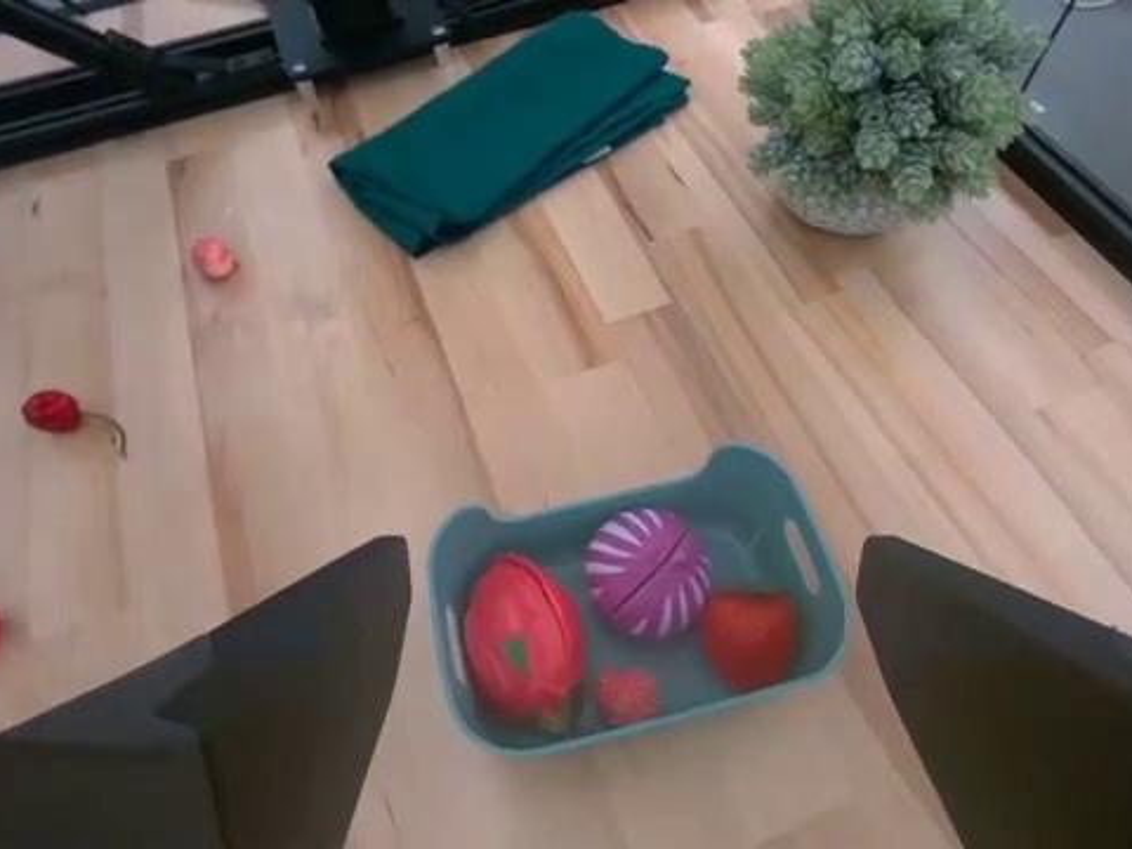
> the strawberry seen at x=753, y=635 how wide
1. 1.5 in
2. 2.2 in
1
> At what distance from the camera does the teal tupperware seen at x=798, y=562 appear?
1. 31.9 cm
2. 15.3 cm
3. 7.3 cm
1
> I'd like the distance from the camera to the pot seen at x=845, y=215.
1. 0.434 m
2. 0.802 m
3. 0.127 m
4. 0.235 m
1
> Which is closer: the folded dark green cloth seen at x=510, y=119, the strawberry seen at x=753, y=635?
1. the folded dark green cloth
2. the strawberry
2
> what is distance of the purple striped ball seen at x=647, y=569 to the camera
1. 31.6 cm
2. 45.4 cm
1
